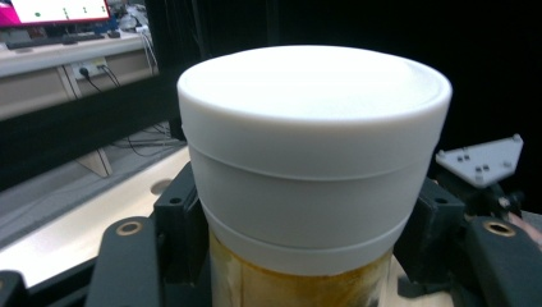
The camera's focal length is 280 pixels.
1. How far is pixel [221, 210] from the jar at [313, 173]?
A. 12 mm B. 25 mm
B
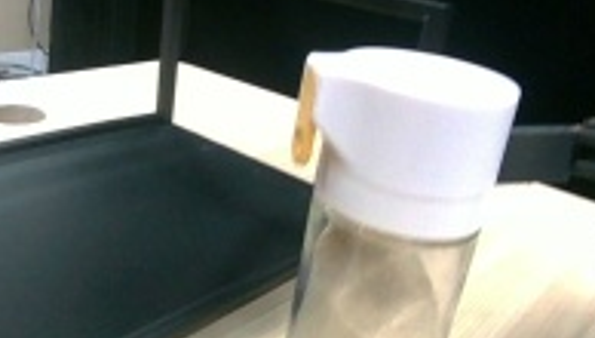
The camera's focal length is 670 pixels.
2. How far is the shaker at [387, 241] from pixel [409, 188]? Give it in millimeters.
21 mm
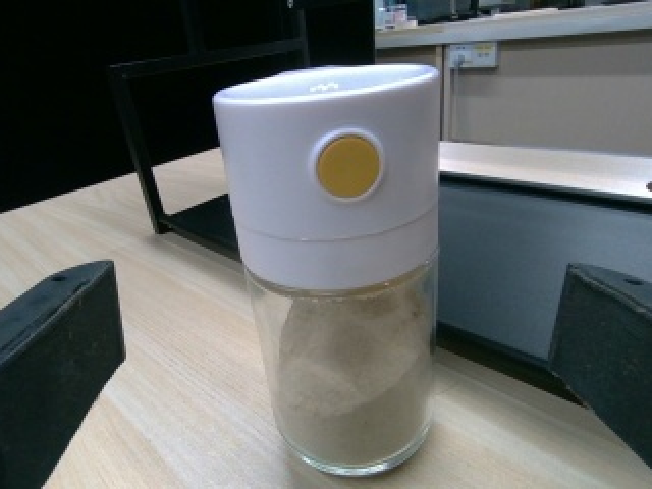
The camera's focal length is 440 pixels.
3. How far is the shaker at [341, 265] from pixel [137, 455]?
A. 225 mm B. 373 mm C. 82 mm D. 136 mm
D
